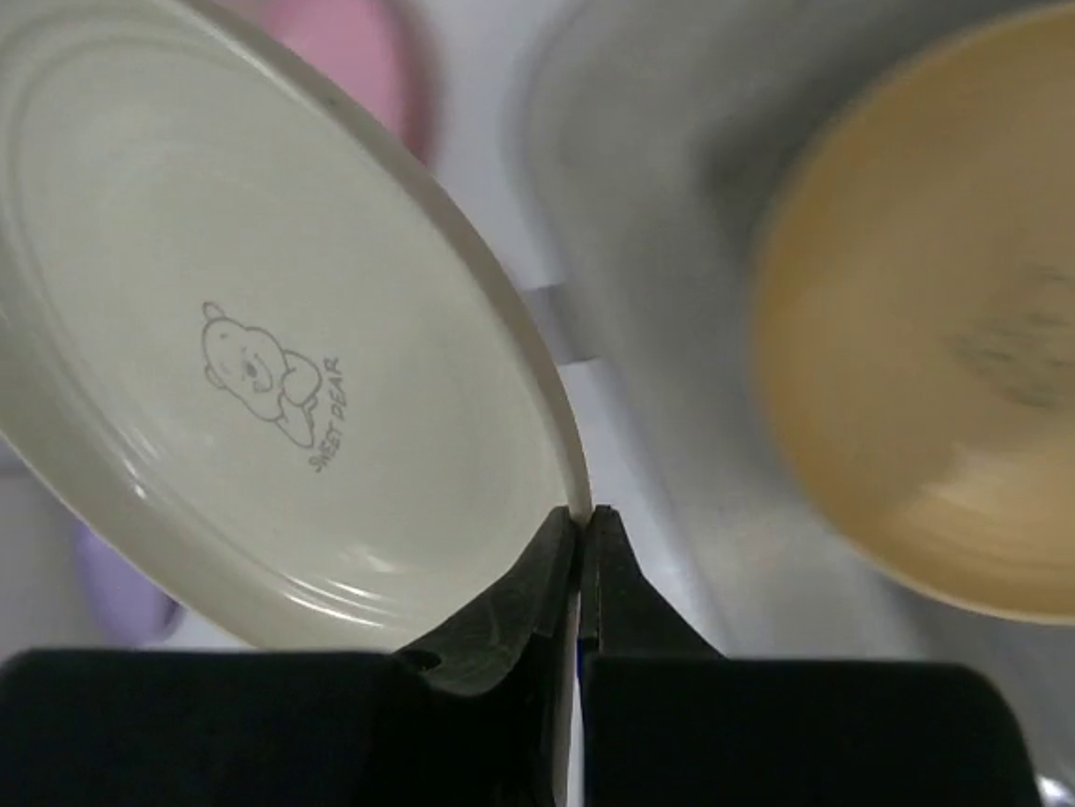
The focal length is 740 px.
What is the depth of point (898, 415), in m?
0.287
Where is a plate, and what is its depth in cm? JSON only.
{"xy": [977, 305], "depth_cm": 27.0}
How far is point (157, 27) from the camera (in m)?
0.132
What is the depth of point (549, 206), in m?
0.405
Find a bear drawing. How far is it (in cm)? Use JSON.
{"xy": [271, 380], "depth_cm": 18.2}
